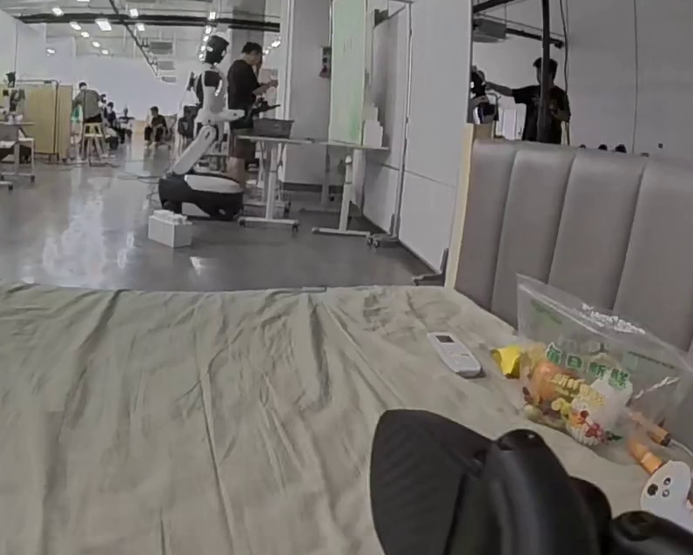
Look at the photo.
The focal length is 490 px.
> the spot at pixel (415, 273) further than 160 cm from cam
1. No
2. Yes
2.
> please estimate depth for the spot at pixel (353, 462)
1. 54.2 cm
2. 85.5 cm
1.
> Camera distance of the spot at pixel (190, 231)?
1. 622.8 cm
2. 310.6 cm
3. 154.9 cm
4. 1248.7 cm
2.
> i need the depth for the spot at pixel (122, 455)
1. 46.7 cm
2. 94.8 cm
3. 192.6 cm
1.
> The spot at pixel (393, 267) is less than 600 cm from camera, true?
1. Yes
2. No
1.
